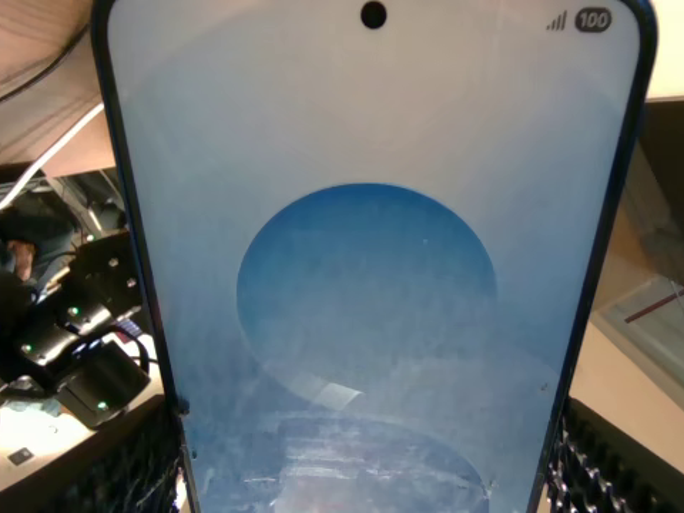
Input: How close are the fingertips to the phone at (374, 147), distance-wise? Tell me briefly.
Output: Approximately 0.056 m.
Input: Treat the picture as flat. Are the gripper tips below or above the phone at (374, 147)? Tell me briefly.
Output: In the picture, the gripper tips are below the phone at (374, 147).
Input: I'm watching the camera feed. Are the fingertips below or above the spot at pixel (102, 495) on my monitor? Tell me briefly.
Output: In the 2D image, the fingertips are above the spot at pixel (102, 495).
